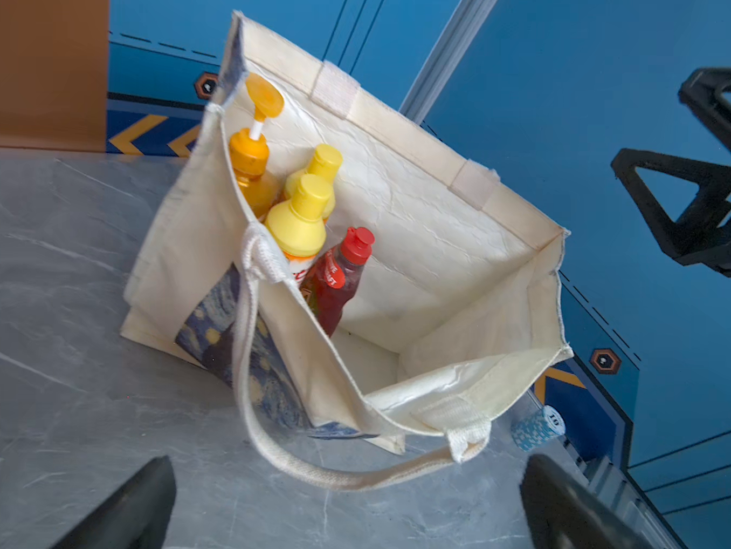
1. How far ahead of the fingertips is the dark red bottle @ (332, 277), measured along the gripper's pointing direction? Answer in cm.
26.1 centimeters from the fingertips.
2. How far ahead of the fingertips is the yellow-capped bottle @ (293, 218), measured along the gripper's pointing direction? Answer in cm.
23.5 centimeters from the fingertips.
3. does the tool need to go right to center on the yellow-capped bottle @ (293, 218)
nope
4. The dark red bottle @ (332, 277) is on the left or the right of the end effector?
Confirmed: left.
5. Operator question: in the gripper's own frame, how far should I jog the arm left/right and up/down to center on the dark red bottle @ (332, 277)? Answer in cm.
It's 2.0 centimeters to the left and 8.3 centimeters down in the gripper's frame.
